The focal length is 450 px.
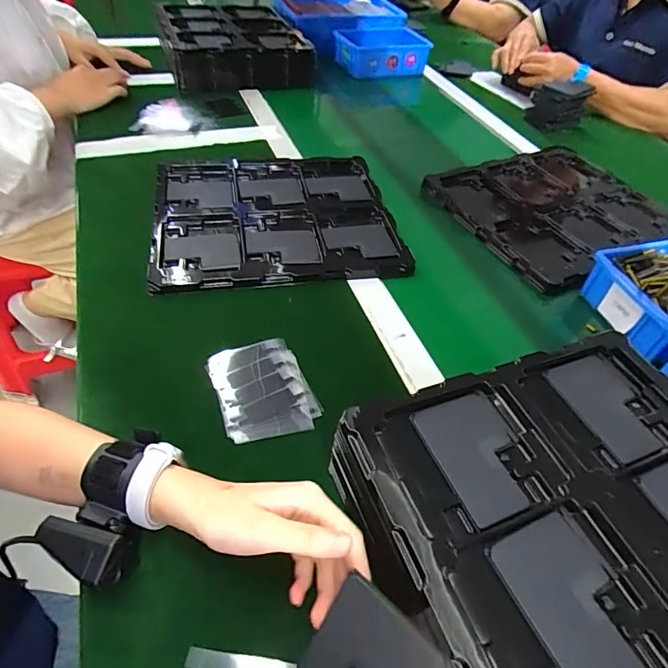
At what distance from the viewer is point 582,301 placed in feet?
1.888

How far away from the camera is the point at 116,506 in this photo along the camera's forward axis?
1.037 ft

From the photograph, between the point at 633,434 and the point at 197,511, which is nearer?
the point at 197,511

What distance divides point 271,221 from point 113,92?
44.9 centimetres

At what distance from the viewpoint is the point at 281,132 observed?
78.6 centimetres

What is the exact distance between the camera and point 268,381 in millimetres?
445

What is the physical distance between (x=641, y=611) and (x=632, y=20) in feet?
4.243

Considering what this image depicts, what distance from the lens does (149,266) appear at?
0.542 m

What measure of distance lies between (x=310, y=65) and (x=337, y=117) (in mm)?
136

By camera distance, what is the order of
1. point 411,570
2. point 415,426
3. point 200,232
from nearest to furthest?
point 411,570 < point 415,426 < point 200,232

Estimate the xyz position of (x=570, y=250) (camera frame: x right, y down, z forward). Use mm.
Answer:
(336, -118, 632)

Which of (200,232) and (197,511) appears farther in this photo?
(200,232)

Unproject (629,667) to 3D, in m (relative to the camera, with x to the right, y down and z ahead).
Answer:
(0.164, 0.185, 0.247)

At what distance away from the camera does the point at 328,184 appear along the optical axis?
2.287ft

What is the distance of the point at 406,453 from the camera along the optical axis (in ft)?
1.051

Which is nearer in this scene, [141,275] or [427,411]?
[427,411]

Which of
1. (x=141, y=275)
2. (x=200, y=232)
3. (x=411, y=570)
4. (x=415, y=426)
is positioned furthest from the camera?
(x=200, y=232)

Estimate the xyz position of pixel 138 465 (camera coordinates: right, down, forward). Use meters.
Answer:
(-0.137, 0.092, 0.313)

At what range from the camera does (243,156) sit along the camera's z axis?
73.7 cm

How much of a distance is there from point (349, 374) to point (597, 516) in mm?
252

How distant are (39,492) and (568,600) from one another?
37.2cm

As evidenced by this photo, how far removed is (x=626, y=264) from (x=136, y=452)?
554mm

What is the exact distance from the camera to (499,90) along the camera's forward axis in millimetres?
1055
